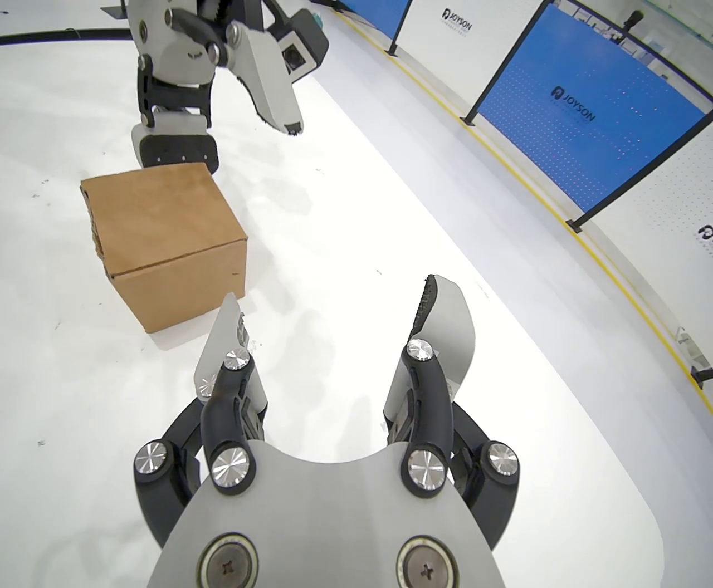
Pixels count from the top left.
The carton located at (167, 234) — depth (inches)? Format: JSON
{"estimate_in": 6.4}

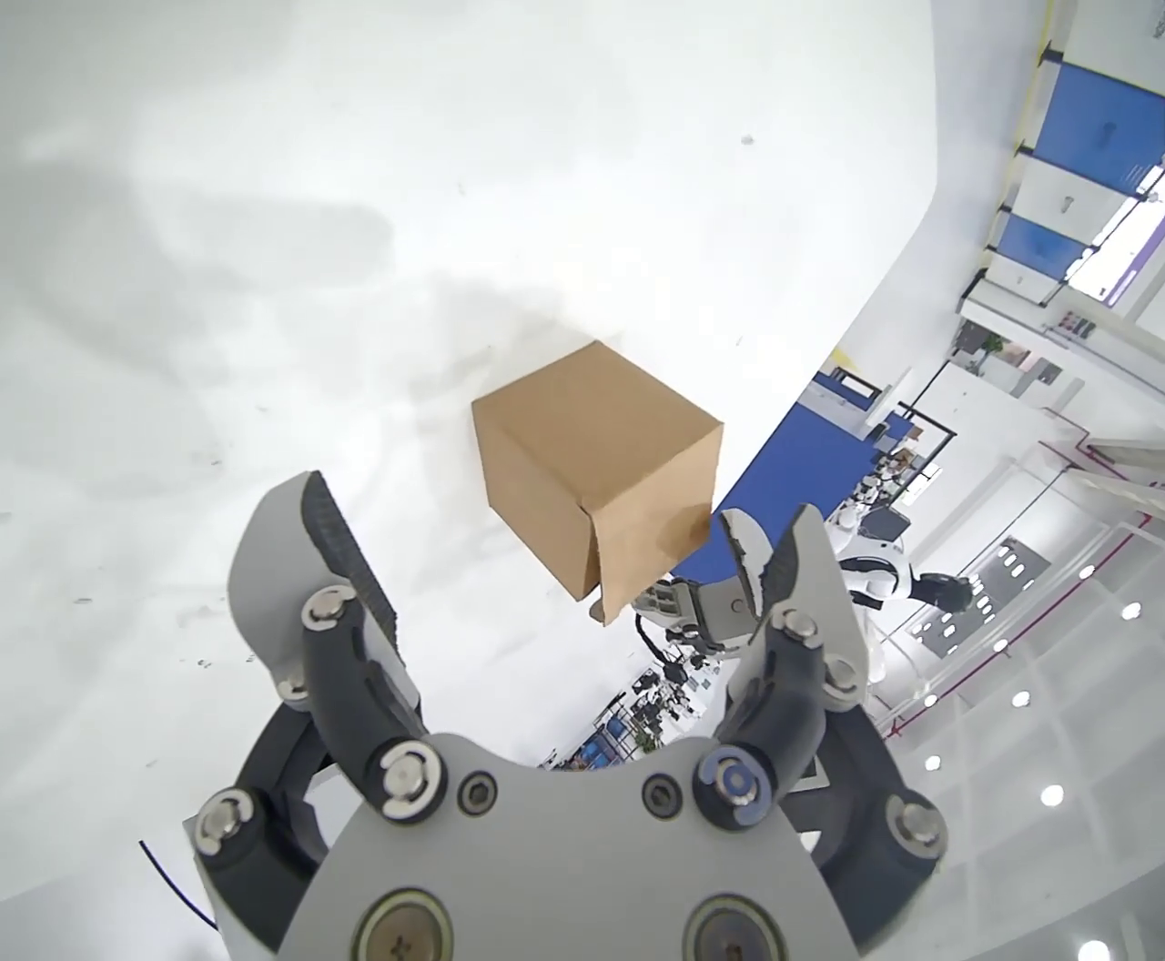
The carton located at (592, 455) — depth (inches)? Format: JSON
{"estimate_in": 7.0}

